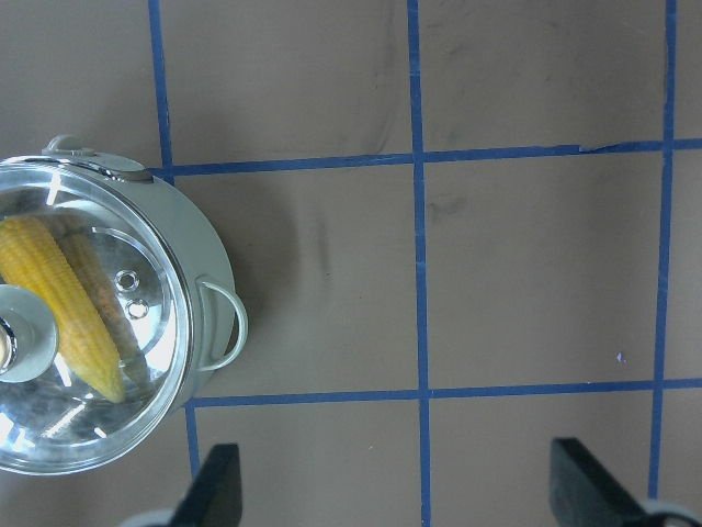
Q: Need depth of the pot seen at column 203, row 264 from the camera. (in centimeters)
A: Somewhere near 40.9 cm.
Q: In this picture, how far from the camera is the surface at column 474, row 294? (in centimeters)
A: I'd estimate 50.0 cm.
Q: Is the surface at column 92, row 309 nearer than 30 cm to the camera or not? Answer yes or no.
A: no
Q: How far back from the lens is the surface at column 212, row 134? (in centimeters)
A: About 48.5 cm.
